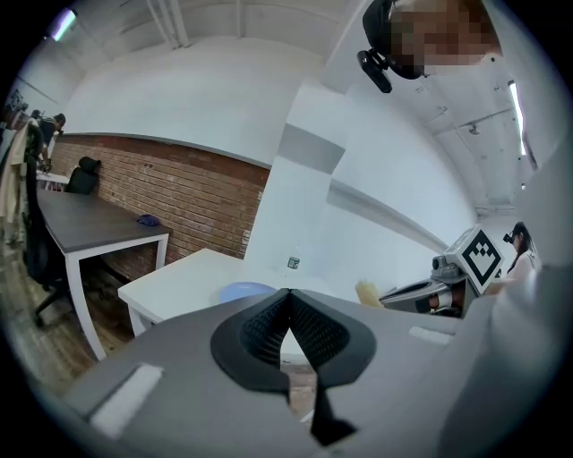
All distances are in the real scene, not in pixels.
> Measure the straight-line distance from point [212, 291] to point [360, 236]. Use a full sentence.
distance from point [212, 291] to point [360, 236] is roughly 46.2 inches
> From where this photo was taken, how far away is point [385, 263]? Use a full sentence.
From the viewpoint of this photo, point [385, 263] is 47.9 inches away.
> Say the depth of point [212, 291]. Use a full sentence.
From the viewpoint of this photo, point [212, 291] is 16.0 inches away.
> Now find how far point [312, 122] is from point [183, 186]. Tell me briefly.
Straight-line distance, point [183, 186] to point [312, 122]: 39.9 inches.
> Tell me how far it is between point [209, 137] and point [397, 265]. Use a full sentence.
Taking depth into account, point [209, 137] and point [397, 265] are 83.3 inches apart.
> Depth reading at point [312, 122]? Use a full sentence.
The camera sees point [312, 122] at a depth of 26.7 inches.
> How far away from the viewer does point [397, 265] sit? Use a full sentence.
The distance from the camera to point [397, 265] is 49.2 inches.
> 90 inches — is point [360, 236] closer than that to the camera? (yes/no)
yes
